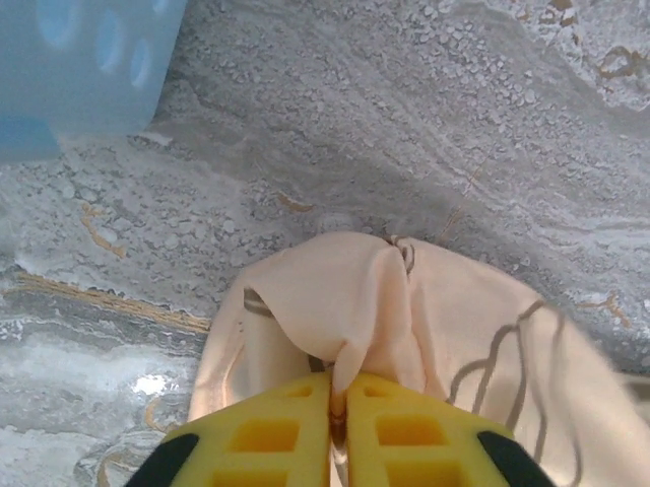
1. As a diptych made by cutting this image in two, which panel omits the part of the blue basket at 84,63, left or right?
right
2. Which vertical rule-of-thirds line is the blue basket at 84,63 nearer to: left or right?
left
